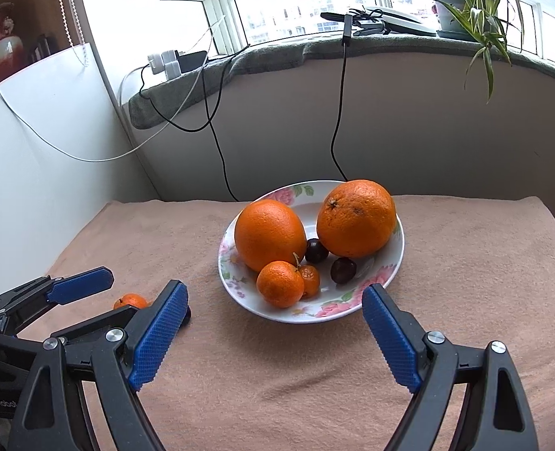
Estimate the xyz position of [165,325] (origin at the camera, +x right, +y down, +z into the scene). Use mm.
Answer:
(-44, 40, 86)

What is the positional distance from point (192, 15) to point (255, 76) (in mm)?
794

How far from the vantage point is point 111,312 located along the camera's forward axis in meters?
0.096

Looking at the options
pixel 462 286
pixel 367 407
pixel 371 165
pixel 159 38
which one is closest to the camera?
pixel 367 407

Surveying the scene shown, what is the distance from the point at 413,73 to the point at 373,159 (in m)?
0.167

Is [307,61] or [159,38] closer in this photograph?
[307,61]

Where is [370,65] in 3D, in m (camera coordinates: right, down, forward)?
(0.141, -0.237, 0.296)

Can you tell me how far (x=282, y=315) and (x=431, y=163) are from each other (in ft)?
1.214

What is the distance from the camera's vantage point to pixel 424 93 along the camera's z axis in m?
0.296

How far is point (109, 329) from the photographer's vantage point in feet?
0.299

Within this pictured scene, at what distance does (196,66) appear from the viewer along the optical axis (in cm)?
42.2

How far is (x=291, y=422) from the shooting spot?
137mm

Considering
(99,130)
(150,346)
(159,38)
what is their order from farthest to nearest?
1. (159,38)
2. (99,130)
3. (150,346)

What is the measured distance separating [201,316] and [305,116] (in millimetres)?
333

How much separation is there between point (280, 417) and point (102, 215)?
51.5 cm

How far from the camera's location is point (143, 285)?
0.898 feet

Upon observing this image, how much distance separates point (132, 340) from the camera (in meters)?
0.067

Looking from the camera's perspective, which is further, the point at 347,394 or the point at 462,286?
the point at 462,286

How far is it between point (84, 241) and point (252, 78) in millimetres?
444

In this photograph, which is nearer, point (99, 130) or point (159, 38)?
point (99, 130)

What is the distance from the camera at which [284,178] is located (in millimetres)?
471

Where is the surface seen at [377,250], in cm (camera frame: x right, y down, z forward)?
(9.1, 2.4, 21.4)

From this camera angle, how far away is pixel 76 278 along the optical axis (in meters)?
0.140
